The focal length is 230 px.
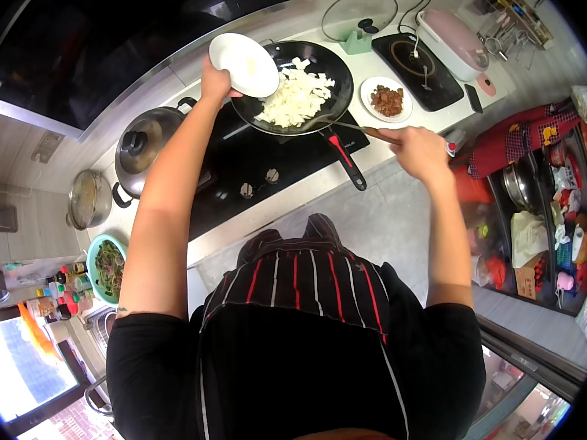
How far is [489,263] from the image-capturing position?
46.17 inches

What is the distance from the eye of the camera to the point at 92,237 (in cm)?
75.7

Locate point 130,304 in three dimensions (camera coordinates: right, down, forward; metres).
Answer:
(-0.166, 0.089, 0.176)

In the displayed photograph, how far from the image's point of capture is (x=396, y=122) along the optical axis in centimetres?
69.0

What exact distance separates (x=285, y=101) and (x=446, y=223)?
21.83 inches

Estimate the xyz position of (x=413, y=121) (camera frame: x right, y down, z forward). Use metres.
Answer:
(0.449, -0.361, 0.693)

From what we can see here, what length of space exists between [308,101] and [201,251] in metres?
0.595

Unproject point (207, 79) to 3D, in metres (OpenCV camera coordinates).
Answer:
(-0.158, -0.263, 0.339)

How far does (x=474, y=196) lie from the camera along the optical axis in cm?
118.1

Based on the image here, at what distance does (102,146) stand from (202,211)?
0.550 m

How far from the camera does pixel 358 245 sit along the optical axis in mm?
1474

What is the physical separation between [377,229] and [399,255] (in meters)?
0.253

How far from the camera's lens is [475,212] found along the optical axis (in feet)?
4.016

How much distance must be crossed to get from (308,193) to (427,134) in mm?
430

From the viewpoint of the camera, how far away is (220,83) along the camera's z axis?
0.347m

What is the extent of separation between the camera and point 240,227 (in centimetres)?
70.4

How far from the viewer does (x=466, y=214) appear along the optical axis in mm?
1257
